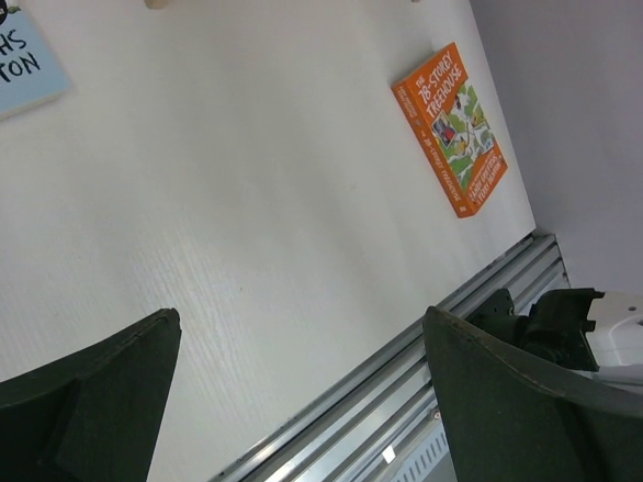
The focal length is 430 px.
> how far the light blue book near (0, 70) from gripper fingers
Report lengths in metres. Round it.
0.25
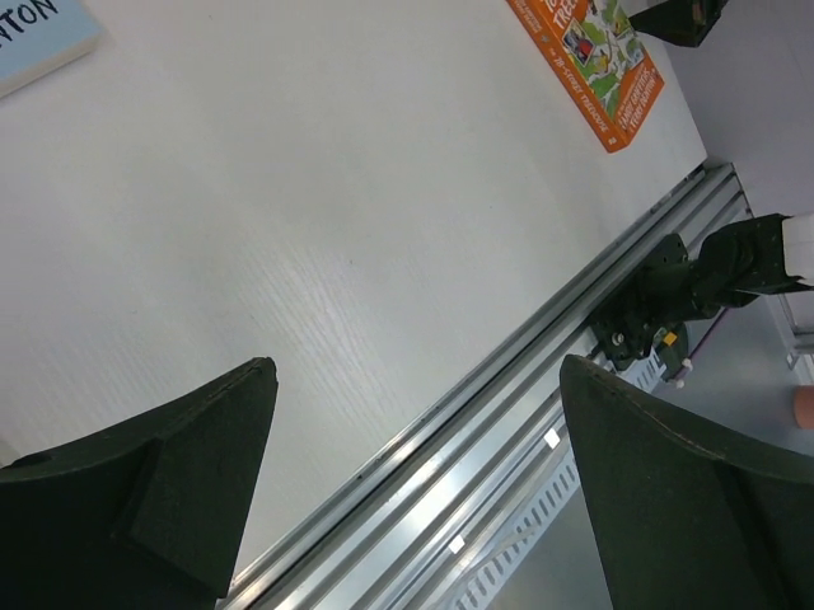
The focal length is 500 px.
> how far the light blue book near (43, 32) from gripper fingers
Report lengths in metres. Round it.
0.27
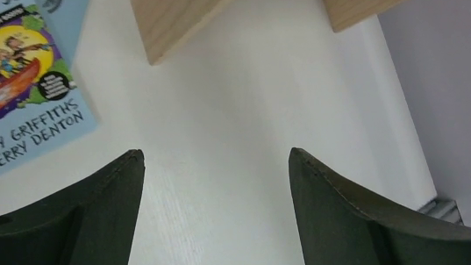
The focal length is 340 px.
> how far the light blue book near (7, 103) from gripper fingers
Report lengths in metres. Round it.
0.28
